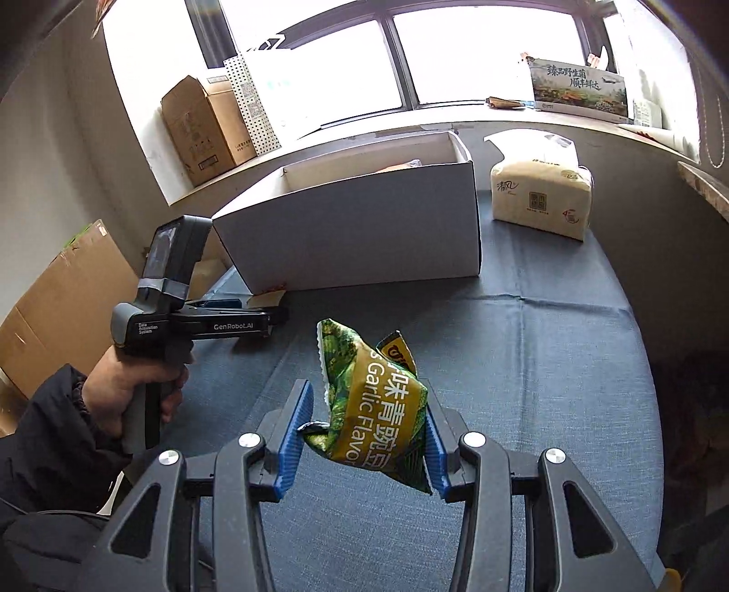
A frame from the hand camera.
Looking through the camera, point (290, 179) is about 436 millimeters away.
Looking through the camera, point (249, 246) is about 303 millimeters away.
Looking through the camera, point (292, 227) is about 274 millimeters away.
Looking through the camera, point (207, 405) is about 241 millimeters away.
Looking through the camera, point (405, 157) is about 374 millimeters away.
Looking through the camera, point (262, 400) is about 230 millimeters away.
